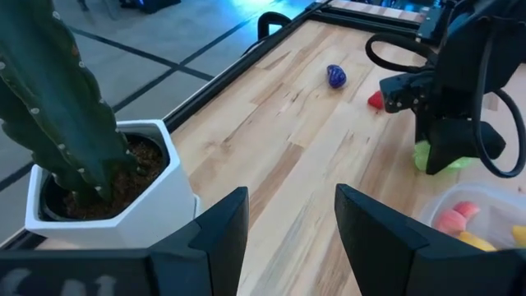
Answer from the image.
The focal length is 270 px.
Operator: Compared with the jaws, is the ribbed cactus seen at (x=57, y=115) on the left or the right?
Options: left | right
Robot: left
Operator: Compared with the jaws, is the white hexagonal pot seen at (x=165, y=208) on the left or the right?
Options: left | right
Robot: left
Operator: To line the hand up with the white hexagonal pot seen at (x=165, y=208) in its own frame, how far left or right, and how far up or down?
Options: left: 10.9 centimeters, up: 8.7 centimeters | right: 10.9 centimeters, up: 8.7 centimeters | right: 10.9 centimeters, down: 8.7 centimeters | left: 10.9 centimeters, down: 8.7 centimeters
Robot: left: 10.9 centimeters, down: 8.7 centimeters
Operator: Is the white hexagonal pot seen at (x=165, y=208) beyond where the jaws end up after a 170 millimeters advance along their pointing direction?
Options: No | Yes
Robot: No
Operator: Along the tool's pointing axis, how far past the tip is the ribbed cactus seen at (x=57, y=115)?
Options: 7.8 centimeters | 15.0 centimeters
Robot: 7.8 centimeters
